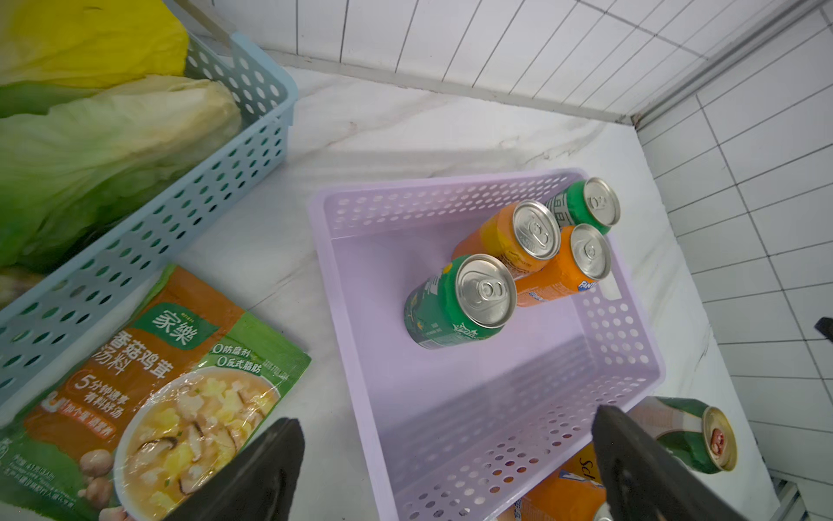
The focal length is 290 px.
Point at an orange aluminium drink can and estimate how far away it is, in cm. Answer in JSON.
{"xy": [519, 235], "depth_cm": 25.8}
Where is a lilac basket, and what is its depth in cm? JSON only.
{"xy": [473, 417], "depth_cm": 31.1}
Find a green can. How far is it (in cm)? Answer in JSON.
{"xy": [458, 308], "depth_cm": 21.4}
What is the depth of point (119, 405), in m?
0.196
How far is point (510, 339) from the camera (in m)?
0.357
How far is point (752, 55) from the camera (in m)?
0.496
